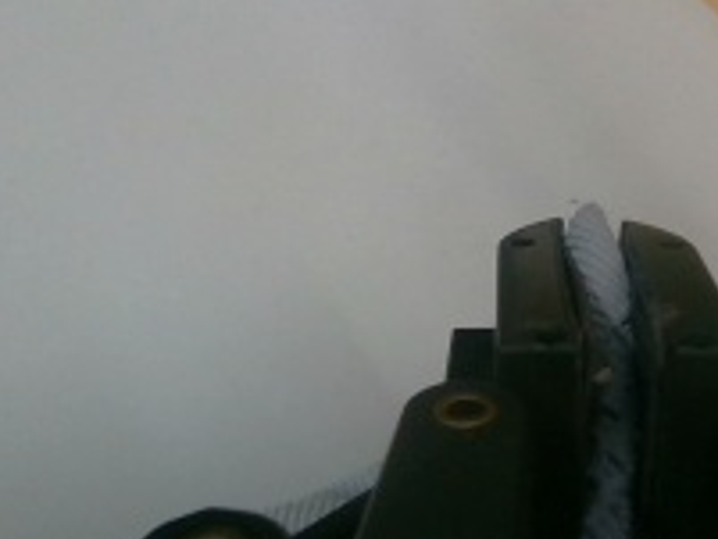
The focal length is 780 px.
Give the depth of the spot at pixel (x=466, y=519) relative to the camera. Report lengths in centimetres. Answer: The camera is 6.1 cm from the spot at pixel (x=466, y=519).
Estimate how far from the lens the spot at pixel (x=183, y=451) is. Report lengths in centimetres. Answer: I'd estimate 19.5 cm.
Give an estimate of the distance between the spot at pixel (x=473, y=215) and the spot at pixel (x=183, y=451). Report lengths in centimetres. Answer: Just about 9.3 cm.
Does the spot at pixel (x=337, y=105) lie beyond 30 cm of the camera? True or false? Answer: False.
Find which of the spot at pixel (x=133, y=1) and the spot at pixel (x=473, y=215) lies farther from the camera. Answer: The spot at pixel (x=133, y=1), it's more distant.
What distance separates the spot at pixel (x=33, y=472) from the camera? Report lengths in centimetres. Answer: Estimated at 19.8 cm.
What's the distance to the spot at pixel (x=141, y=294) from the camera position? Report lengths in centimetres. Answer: About 21.3 cm from the camera.
